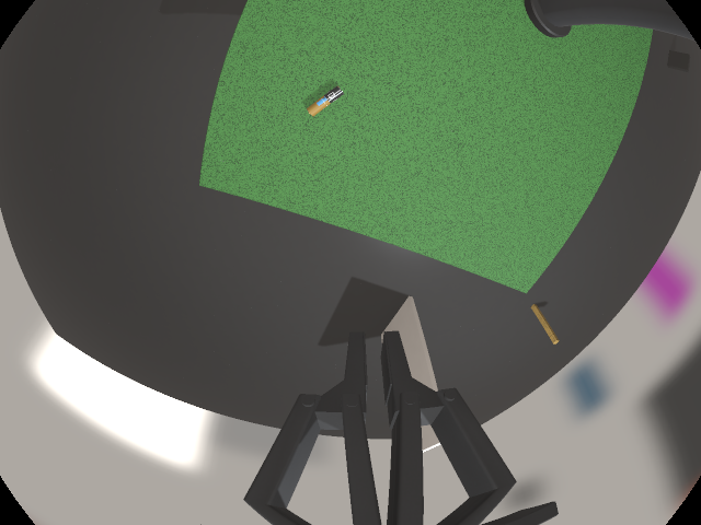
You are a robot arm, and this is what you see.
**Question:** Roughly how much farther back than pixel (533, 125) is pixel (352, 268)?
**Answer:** Estimated 1.33 metres.

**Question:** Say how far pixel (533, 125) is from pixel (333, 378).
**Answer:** 2.63 metres or so.

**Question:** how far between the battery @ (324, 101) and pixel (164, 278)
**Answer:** Somewhere around 2.00 metres.

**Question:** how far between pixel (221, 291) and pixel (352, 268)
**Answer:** Around 0.98 metres, point to point.

